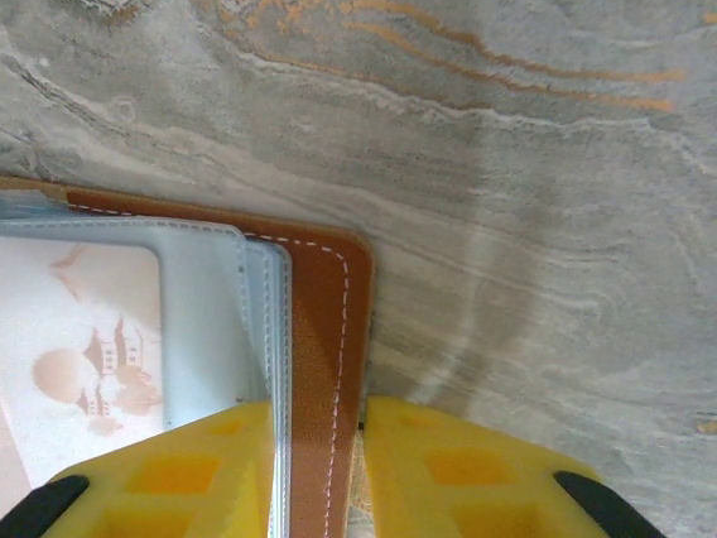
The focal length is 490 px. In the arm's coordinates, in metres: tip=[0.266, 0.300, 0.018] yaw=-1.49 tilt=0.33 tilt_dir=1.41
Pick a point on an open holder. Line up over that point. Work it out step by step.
Open holder: at (319, 310)
Where the gripper would land: (320, 422)
Offset right in the picture ~ 0.001 m
Offset up in the picture ~ 0.025 m
Picture right, in the arm's axes = (cos(yaw), sin(yaw)) = (cos(-1.49), sin(-1.49)) = (0.081, -0.997)
Picture up, in the arm's axes = (-sin(yaw), cos(yaw)) = (0.997, 0.081)
Move = offset right * picture right + offset up * picture up = 0.001 * (0.081, -0.997) + 0.025 * (0.997, 0.081) = (0.025, 0.001) m
Goal = tip + move = (0.266, 0.300) + (0.025, 0.001) = (0.291, 0.301) m
Distance to move = sqrt(0.025**2 + 0.001**2) = 0.025 m
Lined up before moving (within 0.02 m)? 0.025 >= 0.02, so no
